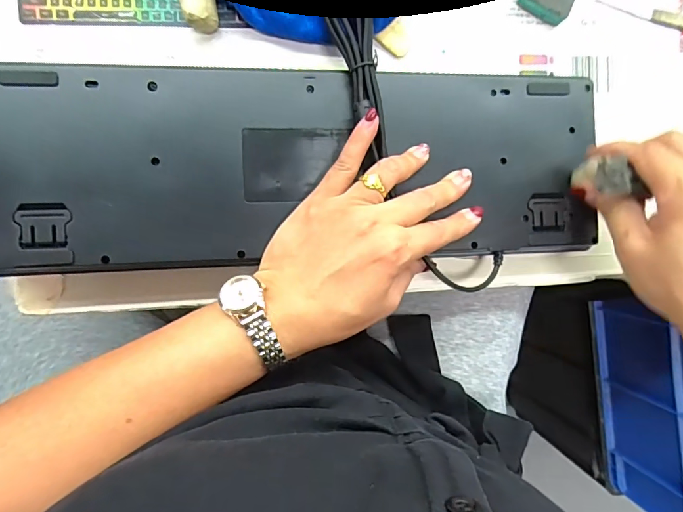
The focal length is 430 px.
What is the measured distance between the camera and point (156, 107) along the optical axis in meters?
0.28

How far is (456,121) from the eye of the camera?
0.32m

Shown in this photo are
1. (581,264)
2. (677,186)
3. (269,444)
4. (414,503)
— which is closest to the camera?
(414,503)

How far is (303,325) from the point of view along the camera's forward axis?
0.26 m

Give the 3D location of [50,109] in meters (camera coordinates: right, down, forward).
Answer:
(-0.182, -0.092, 0.263)

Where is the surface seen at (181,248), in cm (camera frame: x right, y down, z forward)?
(-10.7, -0.5, 28.2)

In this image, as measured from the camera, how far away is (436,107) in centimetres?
31.1

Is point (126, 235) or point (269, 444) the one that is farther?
point (126, 235)

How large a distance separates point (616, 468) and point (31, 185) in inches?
35.81

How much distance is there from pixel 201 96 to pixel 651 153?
0.29 m

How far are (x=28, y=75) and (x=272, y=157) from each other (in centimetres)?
15.7

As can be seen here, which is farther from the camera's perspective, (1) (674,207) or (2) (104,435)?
(1) (674,207)

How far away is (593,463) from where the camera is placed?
80.6cm

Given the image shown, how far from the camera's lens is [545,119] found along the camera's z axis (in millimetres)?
329

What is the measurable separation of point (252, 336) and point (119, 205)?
0.12m

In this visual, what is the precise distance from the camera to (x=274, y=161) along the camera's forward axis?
29.2 cm

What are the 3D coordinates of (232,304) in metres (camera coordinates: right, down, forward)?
(-0.064, 0.029, 0.251)

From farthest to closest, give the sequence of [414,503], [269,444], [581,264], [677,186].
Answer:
[581,264], [677,186], [269,444], [414,503]

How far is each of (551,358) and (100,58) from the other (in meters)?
0.87

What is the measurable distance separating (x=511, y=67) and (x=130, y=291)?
351 millimetres

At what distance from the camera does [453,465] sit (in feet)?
0.61

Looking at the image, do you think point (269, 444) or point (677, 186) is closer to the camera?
point (269, 444)

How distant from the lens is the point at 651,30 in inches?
14.68
